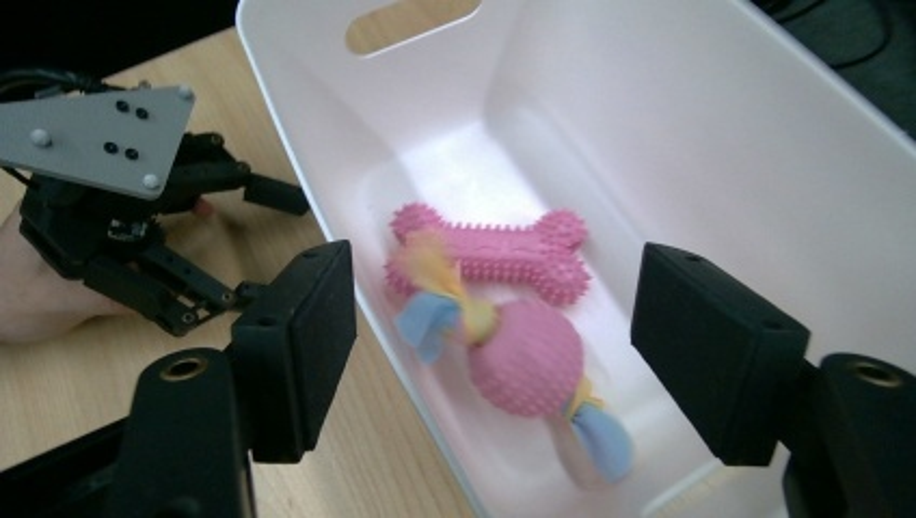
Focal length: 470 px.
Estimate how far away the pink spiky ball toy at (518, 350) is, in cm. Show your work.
Actual size ≈ 5.6 cm
Edges: (486, 401), (548, 305)
Size in pixels = √((548 − 486)² + (401 − 305)²) = 114 px
Distance from the camera = focal length × actual size / size in pixels = 470 × 5.6 / 114 = 23.1 cm
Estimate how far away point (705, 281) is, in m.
0.08
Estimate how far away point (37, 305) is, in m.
0.23
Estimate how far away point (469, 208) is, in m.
0.31
